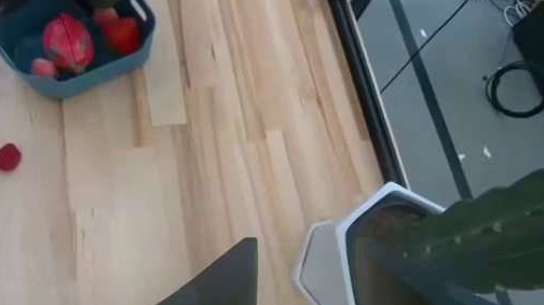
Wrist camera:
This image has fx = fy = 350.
Question: To narrow the gripper's gap from the red dragon fruit at column 67, row 39, is a move to the left or to the right needed?
Answer: Left.

Question: So if the arm pushes the gripper 14 centimeters forward, do the fingertips end up past the red dragon fruit at column 67, row 39 or not? (Y/N)
Answer: N.

Question: Approaching the red dragon fruit at column 67, row 39: gripper up or down in frame?
Answer: Up.

